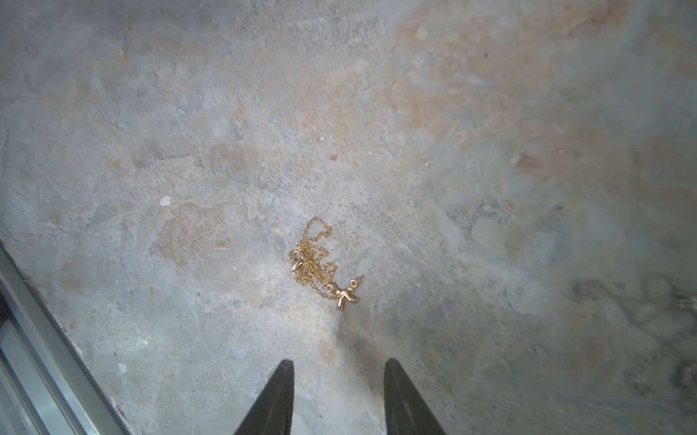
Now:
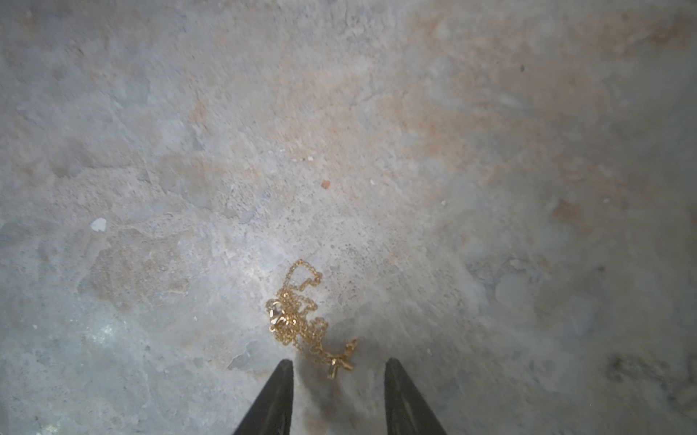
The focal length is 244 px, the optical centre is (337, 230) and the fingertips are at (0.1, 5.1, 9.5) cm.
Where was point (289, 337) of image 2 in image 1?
[307, 279]
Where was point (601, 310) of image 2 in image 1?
[562, 242]
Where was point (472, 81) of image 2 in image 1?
[447, 68]
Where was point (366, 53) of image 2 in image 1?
[364, 55]
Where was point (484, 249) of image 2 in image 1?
[461, 198]
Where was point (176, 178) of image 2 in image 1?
[222, 162]
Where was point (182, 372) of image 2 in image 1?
[224, 312]
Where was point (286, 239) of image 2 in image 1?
[304, 201]
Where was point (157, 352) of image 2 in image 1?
[206, 296]
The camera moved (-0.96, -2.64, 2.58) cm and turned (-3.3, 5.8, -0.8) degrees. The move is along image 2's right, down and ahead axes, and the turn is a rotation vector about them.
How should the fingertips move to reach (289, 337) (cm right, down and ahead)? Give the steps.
Match in image 1: (307, 279)
Lens distortion: small
Corrected for the turn = (307, 279) rotated by (3.3, -5.8, 0.8) degrees = (281, 265)
Disparity in y = 265 - 337 = -72 px
Pixels from centre = 265 - 230 = 35 px
Depth = (focal length * move down - pixels from centre * move ahead) / disparity = (244 * (-2.64) - 35 * 2.58) / (-72) = (-644.16 - 90.3) / (-72) = -734.46 / (-72) = 10.2 cm
Right of the camera ≈ -2.0 cm
Down from the camera ≈ 4.2 cm
Offset = (right, down, depth) - fingertips = (-2.0, 4.2, 10.2) - (0.1, 5.1, 9.5) = (-2.1, -0.9, 0.7) cm
Between the fingers? maybe
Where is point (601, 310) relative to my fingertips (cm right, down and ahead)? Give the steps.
Match in image 1: (562, 242)
Lens distortion: small
Corrected for the turn = (562, 242) rotated by (3.3, -5.8, 0.8) degrees = (520, 230)
Disparity in x = 520 - 601 = -81 px
Pixels from centre = 520 - 337 = 183 px
Depth = (focal length * move right - pixels from centre * move ahead) / disparity = (244 * (-0.96) - 183 * 2.58) / (-81) = (-234.24 - 472.14) / (-81) = -706.38 / (-81) = 8.7 cm
Right of the camera ≈ 9.5 cm
Down from the camera ≈ 2.7 cm
Offset = (right, down, depth) - fingertips = (9.5, 2.7, 8.7) - (0.1, 5.1, 9.5) = (9.4, -2.4, -0.8) cm
Between the fingers? no
